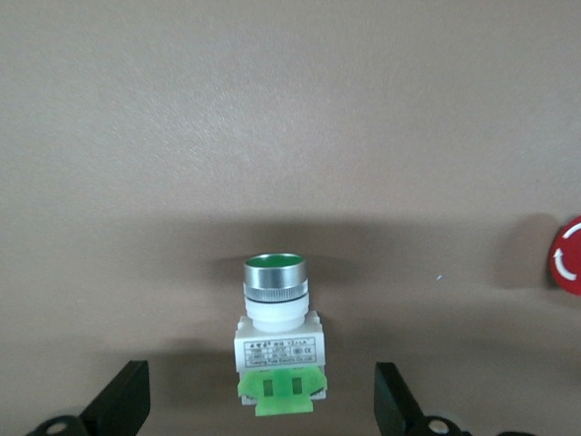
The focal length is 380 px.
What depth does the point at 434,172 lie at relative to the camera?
178 mm

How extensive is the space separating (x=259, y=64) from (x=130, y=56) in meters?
0.057

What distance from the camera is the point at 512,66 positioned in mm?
176

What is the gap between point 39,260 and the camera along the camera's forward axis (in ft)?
0.565

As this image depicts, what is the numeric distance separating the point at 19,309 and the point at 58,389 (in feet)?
0.139

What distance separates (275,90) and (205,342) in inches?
4.77

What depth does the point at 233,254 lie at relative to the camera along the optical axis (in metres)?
0.177

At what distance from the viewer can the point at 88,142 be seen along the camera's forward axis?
0.169m

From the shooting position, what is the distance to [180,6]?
0.546 feet

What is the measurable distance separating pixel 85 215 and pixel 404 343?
162 mm

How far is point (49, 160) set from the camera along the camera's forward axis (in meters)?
0.169

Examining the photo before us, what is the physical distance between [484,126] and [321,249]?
95mm

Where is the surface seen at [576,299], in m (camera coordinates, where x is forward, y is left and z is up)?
(0.188, -0.141, -0.040)

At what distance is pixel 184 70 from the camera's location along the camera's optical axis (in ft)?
0.554

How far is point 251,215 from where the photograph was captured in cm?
17.6

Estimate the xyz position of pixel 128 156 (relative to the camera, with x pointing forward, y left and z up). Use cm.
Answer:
(17.0, 7.2, 2.8)

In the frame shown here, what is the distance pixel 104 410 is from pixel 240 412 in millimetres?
85

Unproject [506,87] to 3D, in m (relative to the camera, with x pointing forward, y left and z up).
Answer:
(0.177, -0.100, 0.060)

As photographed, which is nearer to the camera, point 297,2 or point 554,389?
point 297,2
